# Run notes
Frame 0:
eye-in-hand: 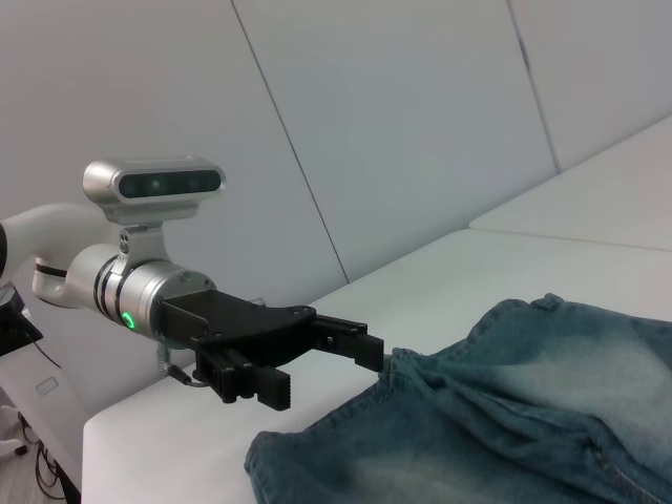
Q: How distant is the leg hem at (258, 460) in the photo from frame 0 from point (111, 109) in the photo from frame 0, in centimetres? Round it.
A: 50 centimeters
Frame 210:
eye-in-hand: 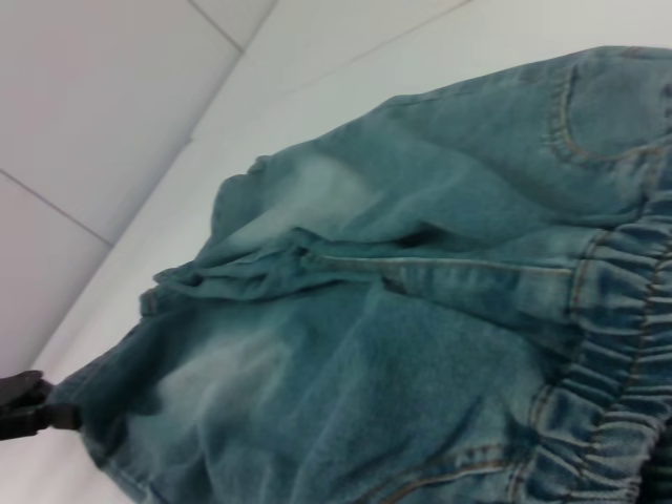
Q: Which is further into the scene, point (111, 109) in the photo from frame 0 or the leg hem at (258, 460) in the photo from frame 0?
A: point (111, 109) in the photo from frame 0
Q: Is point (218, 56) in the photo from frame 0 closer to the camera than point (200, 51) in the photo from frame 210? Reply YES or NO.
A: YES
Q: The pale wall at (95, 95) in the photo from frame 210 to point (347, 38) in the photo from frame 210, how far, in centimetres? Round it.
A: 41 centimeters
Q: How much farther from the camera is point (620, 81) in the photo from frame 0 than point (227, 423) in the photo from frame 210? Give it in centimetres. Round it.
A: 65 centimeters
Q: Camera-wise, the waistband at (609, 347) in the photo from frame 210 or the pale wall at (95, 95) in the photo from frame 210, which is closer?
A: the waistband
